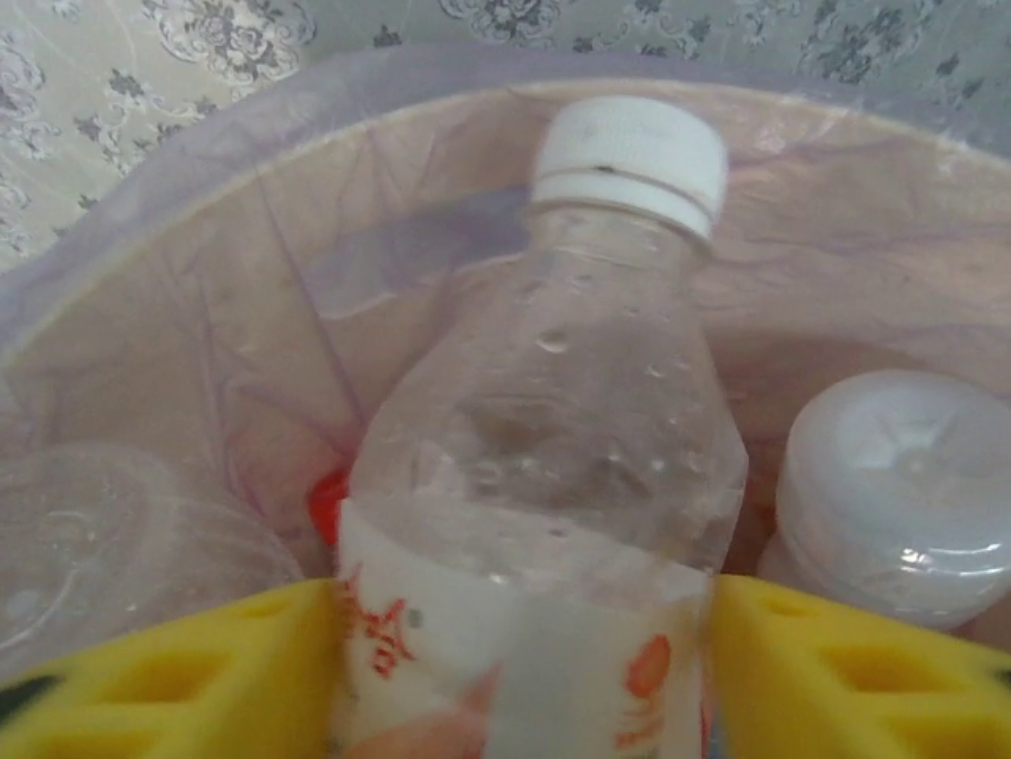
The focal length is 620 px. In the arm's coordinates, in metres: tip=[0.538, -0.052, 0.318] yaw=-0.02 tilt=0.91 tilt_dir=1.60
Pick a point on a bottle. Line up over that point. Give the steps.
Bottle: at (893, 494)
Going straight down, the gripper lands at: (521, 613)
Error right in the image ≈ 0.080 m
Error up in the image ≈ 0.029 m
Image right, in the arm's axes = (cos(yaw), sin(yaw)) = (cos(-0.02), sin(-0.02)) = (1.000, -0.020)
Image up, in the arm's axes = (-sin(yaw), cos(yaw)) = (0.020, 1.000)
Move = error right × image right + error up × image up = 0.080 × (1.000, -0.020) + 0.029 × (0.020, 1.000) = (0.081, 0.027) m
New position = tip + move = (0.538, -0.052) + (0.081, 0.027) = (0.619, -0.025) m
Distance to move = √(0.081² + 0.027²) = 0.085 m
Lined up before the move (within 0.02 m)? 0.085 ≥ 0.02, so no
